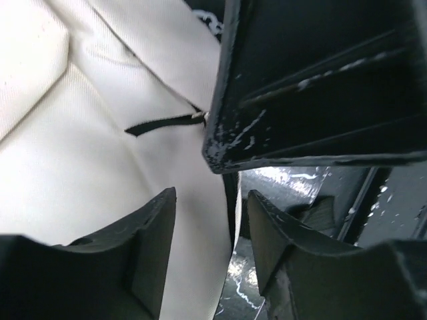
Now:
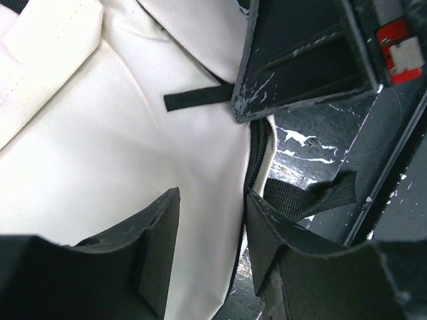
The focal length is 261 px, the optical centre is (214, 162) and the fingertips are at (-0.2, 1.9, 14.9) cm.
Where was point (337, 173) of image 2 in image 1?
[318, 191]
